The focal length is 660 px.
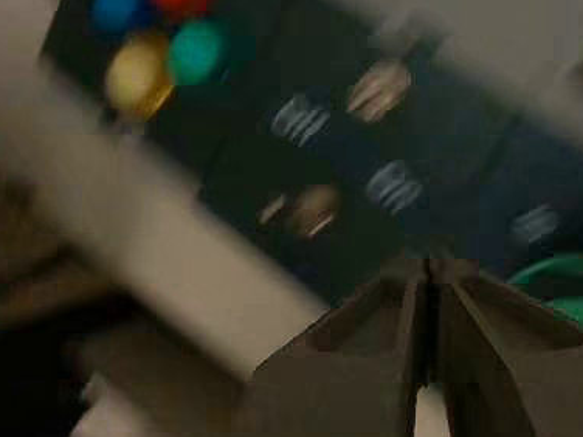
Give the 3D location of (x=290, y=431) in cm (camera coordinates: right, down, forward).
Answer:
(0.0, 2.3, 7.4)

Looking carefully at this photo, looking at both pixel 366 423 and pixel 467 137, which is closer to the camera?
pixel 366 423

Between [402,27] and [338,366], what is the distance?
6.93 inches

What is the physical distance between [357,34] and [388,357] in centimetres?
17.9

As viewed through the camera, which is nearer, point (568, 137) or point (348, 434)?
point (348, 434)

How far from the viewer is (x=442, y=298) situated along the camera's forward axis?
11.7 cm

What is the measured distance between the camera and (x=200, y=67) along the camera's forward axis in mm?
273

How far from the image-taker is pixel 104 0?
0.966ft

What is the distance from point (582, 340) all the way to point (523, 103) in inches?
5.72

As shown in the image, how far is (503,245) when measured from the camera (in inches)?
8.84

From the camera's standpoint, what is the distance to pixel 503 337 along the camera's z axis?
92mm

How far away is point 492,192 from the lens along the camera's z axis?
224mm

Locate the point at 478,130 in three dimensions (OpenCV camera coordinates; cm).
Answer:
(6.6, -3.1, 22.4)

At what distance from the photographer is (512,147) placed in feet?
0.72

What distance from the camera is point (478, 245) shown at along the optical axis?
229 mm

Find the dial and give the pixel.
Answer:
(379,90)

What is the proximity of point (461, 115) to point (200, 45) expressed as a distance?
0.11 meters
